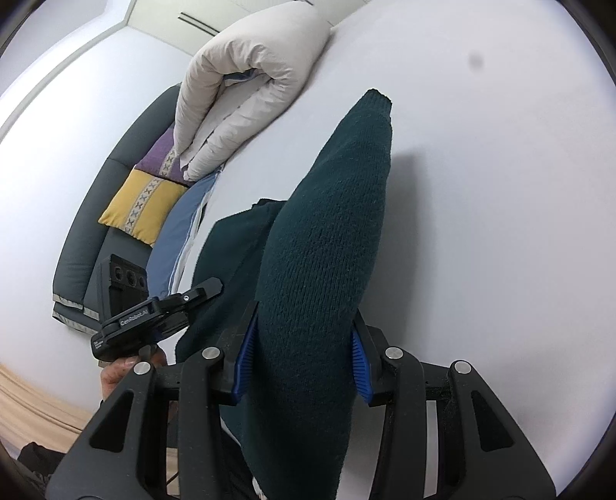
Point to the rolled beige duvet. Format: JSON
=> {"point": [246, 89]}
Point to the bed, then give the depth in centimetres. Format: JSON
=> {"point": [501, 193], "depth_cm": 14.6}
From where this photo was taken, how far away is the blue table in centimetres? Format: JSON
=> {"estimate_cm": null}
Find the yellow cushion. Give the pixel, then the depth in centimetres. Format: JSON
=> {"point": [141, 207], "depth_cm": 117.5}
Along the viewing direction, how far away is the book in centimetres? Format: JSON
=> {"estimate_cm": null}
How far into the scene is the surface at (386,247), counting from the camera in centimetres? Format: JSON
=> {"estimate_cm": 22.2}
